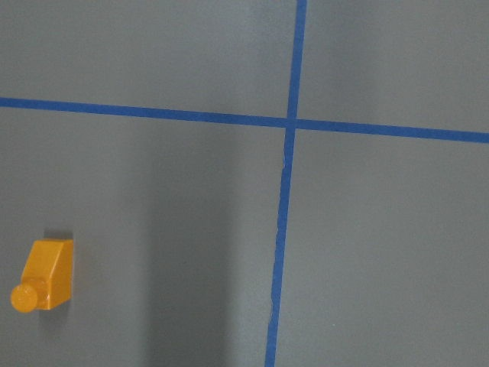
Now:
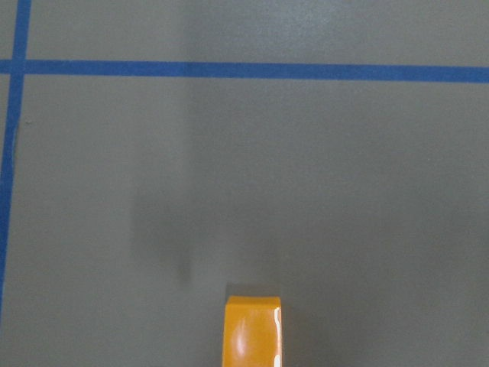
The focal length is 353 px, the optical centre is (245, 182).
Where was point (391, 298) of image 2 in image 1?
[134, 244]
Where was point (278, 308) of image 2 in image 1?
[62, 246]
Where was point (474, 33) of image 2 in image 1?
[191, 92]
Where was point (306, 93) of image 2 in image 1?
[94, 124]
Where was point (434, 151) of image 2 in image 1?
[163, 161]
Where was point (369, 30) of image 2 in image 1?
[132, 87]
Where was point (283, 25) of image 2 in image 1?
[83, 82]
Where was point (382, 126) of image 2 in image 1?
[135, 146]
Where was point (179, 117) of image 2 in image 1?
[20, 135]
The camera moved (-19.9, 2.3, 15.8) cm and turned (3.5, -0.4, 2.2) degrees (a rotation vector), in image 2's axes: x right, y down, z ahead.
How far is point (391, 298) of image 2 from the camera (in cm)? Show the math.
In image 1: (134, 244)
Lens distortion: small
Corrected for the turn = (134, 244) rotated by (-3.5, 0.4, -2.2) degrees = (138, 271)
Parallax in x = 138 - 391 = -253 px
Pixels from centre = 138 - 245 = -107 px
Depth = (focal length * move right - pixels from centre * move ahead) / parallax = (353 * (-19.9) - (-107) * 15.8) / (-253) = (-7024.7 - (-1690.6)) / (-253) = -5334.1 / (-253) = 21.1 cm
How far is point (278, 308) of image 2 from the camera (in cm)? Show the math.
In image 1: (62, 246)
Lens distortion: small
Corrected for the turn = (62, 246) rotated by (-3.5, 0.4, -2.2) degrees = (66, 275)
Parallax in x = 66 - 278 = -212 px
Pixels from centre = 66 - 245 = -179 px
Depth = (focal length * move right - pixels from centre * move ahead) / parallax = (353 * (-19.9) - (-179) * 15.8) / (-212) = (-7024.7 - (-2828.2)) / (-212) = -4196.5 / (-212) = 19.8 cm
